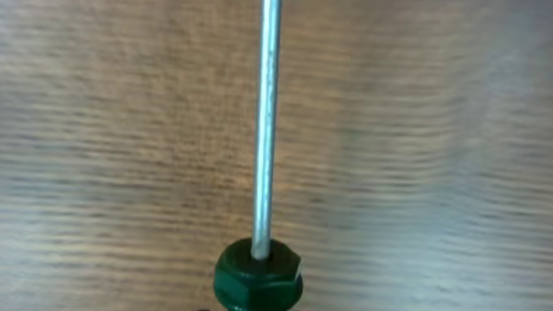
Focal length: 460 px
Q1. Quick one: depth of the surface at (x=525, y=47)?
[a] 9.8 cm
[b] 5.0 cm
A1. a

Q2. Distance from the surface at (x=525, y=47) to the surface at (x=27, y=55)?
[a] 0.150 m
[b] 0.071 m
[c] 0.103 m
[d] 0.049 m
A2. c

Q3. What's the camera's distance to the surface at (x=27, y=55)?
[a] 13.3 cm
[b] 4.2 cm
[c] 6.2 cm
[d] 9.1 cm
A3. d

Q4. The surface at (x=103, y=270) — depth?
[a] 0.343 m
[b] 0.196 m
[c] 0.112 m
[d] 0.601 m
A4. c

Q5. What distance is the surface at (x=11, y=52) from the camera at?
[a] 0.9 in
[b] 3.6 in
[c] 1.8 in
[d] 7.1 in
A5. b

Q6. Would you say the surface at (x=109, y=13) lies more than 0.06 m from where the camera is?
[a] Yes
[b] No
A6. a

